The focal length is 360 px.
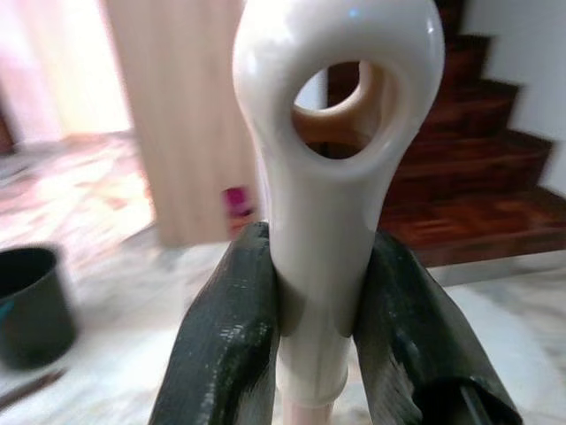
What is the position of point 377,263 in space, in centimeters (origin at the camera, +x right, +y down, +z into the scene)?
(1.9, 1.1, 7.6)

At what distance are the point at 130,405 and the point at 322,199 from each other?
107.2 centimetres

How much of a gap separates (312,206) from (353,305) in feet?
0.10

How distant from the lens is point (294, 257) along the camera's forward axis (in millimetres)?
68

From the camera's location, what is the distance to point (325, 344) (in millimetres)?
87

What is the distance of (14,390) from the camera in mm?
961

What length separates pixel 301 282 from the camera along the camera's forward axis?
0.07m

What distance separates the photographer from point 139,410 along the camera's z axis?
91.0 centimetres

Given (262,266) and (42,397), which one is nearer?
(262,266)

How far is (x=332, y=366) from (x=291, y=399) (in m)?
0.01

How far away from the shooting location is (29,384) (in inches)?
38.05

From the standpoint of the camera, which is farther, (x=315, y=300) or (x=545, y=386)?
(x=545, y=386)

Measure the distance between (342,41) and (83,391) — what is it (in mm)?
1159

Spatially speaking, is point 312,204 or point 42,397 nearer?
point 312,204

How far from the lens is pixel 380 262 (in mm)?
75

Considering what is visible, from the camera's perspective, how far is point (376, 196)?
0.06m

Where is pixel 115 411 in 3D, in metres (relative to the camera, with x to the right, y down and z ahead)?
(-0.433, 0.505, 0.911)
